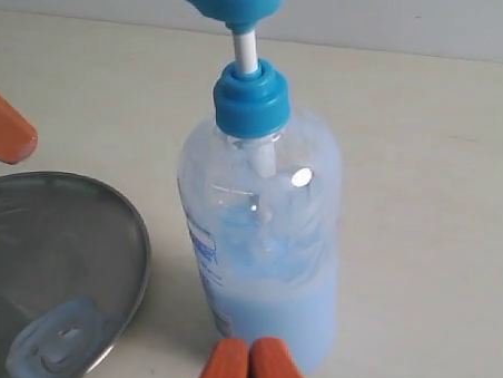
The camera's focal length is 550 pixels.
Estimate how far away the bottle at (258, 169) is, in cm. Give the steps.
True size: about 8.4 cm
Edges: (179, 186), (340, 152)
Size in pixels = sqrt((340 - 179)^2 + (186 - 152)^2) = 165 px
Distance from the camera = focal length * true size / size in pixels = 550 * 8.4 / 165 = 28.0 cm
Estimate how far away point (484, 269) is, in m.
0.43
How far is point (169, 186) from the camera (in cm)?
53.0
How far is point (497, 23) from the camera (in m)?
0.57
